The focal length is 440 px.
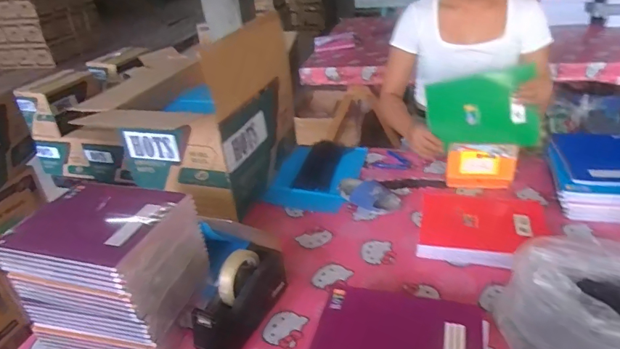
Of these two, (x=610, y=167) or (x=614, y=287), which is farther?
(x=610, y=167)

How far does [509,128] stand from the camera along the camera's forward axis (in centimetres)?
112.3

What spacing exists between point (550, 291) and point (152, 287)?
0.615 m

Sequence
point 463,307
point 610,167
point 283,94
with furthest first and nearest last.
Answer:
point 283,94 > point 610,167 > point 463,307

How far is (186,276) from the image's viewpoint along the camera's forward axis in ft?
2.680

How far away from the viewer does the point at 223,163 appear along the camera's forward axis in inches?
40.63

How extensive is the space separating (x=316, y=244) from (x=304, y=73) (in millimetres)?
1533

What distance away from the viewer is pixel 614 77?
206.7 centimetres

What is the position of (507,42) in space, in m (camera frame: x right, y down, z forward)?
(0.561, -0.375, 1.293)

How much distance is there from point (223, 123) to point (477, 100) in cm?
62.4

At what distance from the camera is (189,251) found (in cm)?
81.9

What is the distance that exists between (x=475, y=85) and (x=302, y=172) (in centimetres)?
51.7

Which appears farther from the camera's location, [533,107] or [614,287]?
[533,107]

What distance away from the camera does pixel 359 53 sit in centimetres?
258.3

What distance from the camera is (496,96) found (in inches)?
43.32

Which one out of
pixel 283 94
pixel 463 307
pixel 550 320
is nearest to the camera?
pixel 550 320

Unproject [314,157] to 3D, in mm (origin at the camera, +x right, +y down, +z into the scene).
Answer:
(13, -51, 1364)

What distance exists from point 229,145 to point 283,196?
0.247 metres

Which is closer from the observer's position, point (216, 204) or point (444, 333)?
point (444, 333)

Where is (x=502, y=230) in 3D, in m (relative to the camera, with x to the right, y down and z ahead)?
(0.508, 0.148, 1.183)

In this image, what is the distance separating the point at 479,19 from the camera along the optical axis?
135.1cm

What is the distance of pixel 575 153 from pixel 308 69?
1494mm

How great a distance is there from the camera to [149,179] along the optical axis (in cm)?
116.6
